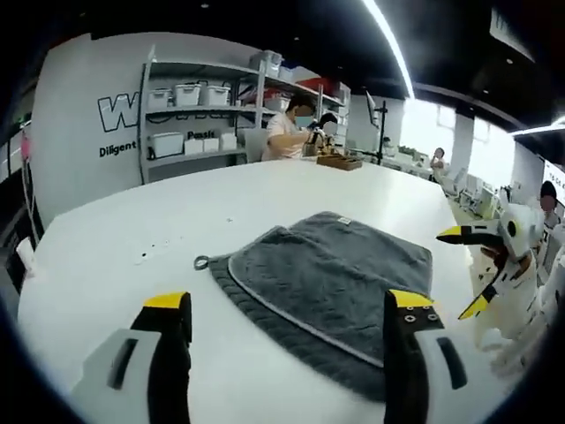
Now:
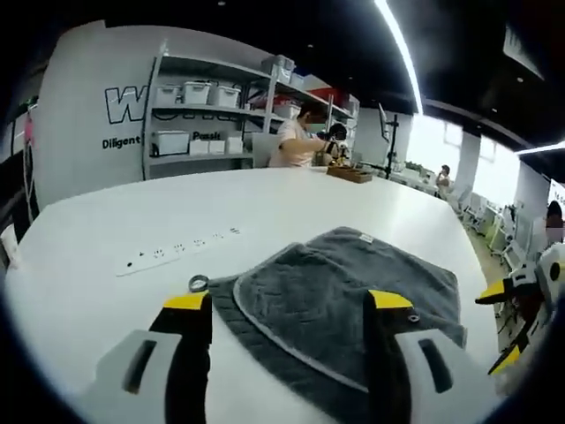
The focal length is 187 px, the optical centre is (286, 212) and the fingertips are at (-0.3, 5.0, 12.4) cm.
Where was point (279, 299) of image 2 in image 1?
[264, 269]
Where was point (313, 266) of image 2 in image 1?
[293, 244]
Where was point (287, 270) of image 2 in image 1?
[271, 248]
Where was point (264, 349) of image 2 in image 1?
[250, 305]
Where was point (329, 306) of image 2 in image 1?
[302, 273]
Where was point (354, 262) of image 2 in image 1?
[330, 241]
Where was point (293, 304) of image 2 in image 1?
[275, 272]
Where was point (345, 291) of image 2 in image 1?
[317, 262]
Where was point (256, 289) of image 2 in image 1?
[246, 262]
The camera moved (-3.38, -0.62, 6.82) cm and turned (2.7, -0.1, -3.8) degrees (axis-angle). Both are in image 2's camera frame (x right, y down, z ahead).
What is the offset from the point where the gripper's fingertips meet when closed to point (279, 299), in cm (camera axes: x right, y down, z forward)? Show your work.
In image 1: (264, 269)
Lens distortion: too large to triangulate
Depth by eye ≈ 20.9 cm
Right of the camera ≈ -0.8 cm
Down from the camera ≈ 10.5 cm
Offset = (right, down, depth) - fingertips = (-0.8, 10.5, 20.9) - (-0.3, 5.0, 12.4) = (-0.5, 5.5, 8.5) cm
Is that point where the fingertips would close? no
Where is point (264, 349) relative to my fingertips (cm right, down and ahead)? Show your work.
In image 1: (250, 305)
Lens distortion: too large to triangulate
Depth by eye ≈ 15.1 cm
Right of the camera ≈ -2.2 cm
Down from the camera ≈ 13.9 cm
Offset = (right, down, depth) - fingertips = (-2.2, 13.9, 15.1) - (-0.3, 5.0, 12.4) = (-1.9, 8.9, 2.7) cm
Is that point where the fingertips would close? no
